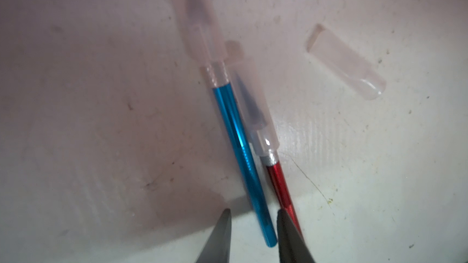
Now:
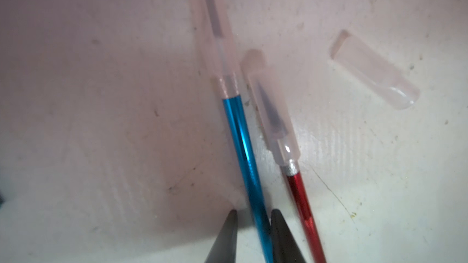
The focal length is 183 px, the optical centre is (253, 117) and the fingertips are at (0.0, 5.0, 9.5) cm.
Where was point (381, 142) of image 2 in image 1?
[354, 131]
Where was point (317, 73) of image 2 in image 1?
[294, 65]
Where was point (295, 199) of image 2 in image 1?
[275, 188]
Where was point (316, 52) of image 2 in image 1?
[293, 44]
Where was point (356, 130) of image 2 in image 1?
[331, 120]
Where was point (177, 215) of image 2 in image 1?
[157, 212]
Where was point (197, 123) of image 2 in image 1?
[175, 116]
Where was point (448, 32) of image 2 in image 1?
[412, 29]
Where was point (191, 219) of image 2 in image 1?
[172, 215]
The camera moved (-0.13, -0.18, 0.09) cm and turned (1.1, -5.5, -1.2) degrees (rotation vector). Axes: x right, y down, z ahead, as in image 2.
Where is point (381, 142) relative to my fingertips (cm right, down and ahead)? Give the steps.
Match in image 1: (354, 131)
Lens distortion: small
Corrected for the turn = (354, 131) rotated by (-1.1, 5.5, 1.2) degrees = (378, 138)
Parallax in y = 138 - 142 = -4 px, too small to triangulate
Depth: about 9.9 cm
Right of the camera = (x - centre x) * depth / focal length = (381 - 253) * 9.9 / 183 = 6.9 cm
Down from the camera = (y - centre y) * depth / focal length = (142 - 117) * 9.9 / 183 = 1.4 cm
Offset = (right, down, depth) - fingertips = (6.9, 1.4, 9.9) - (0.0, 5.0, 9.5) = (6.9, -3.6, 0.4) cm
Would closing now pinch that exact spot? no
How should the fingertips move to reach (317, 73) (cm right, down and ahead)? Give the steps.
Match in image 1: (294, 65)
Lens distortion: small
Corrected for the turn = (294, 65) rotated by (-1.1, 5.5, 1.2) degrees = (314, 69)
Parallax in y = 69 - 73 = -4 px, too small to triangulate
Depth: about 8.2 cm
Right of the camera: about 2.9 cm
Down from the camera: about -1.8 cm
Offset = (right, down, depth) - fingertips = (2.9, -1.8, 8.2) - (0.0, 5.0, 9.5) = (2.9, -6.8, -1.3) cm
Would closing now pinch that exact spot? no
